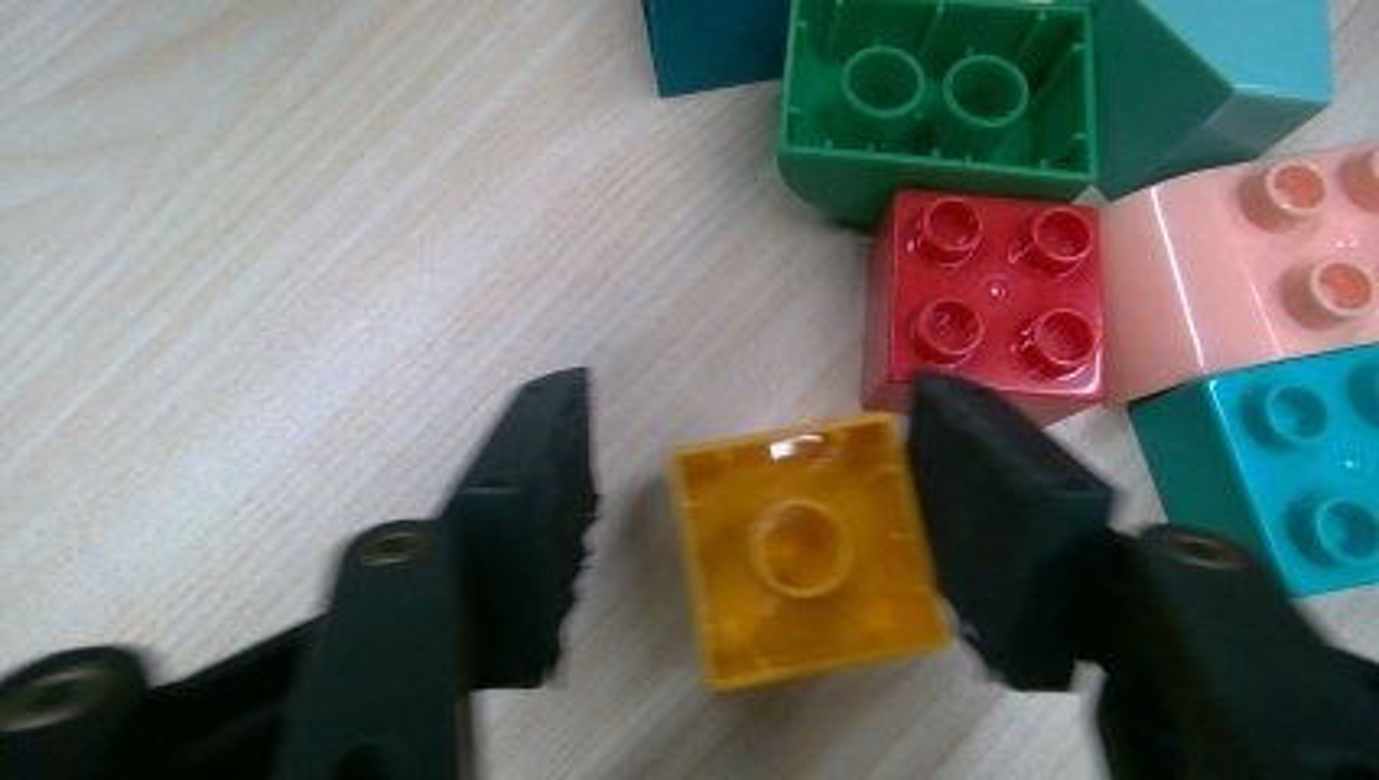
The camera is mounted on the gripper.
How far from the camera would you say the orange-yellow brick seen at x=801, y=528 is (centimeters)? Around 9.8 cm.
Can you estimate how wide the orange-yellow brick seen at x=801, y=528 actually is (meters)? Close to 0.032 m.
